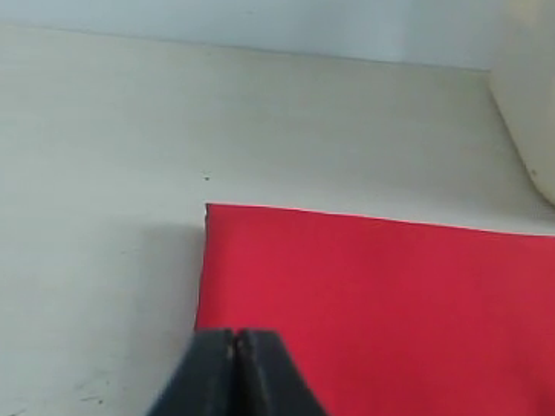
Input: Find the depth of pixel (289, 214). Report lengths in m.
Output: 0.444 m.
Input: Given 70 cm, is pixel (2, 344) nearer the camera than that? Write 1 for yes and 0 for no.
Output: 1
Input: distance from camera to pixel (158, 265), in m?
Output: 0.420 m.
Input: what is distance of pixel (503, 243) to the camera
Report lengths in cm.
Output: 44.6 cm.
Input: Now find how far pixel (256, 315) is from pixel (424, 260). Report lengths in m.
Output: 0.107 m.
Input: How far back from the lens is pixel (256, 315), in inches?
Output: 14.8 in.
